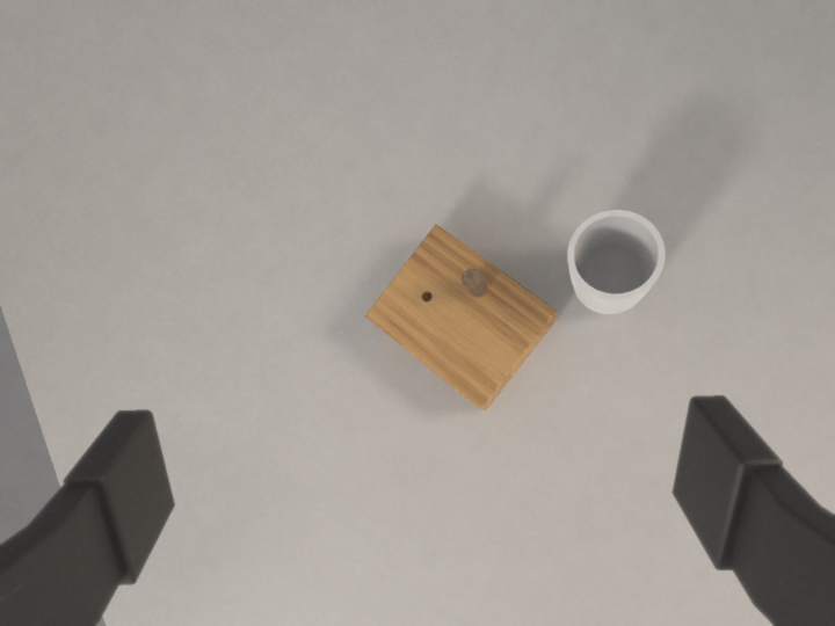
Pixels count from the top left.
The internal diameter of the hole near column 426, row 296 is 0.4 centimeters.
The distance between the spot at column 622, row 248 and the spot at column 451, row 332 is 7.6 centimeters.
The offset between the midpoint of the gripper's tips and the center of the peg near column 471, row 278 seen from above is 5.8 centimeters.
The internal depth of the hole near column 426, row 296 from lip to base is 0.6 centimeters.
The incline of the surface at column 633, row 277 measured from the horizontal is 0 deg.
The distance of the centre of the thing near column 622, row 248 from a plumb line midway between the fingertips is 7.9 centimeters.
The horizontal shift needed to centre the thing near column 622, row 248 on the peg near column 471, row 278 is 5.1 centimeters.
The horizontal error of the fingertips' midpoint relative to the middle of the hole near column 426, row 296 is 6.1 centimeters.
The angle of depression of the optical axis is 73 deg.
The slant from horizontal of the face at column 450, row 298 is 0 deg.
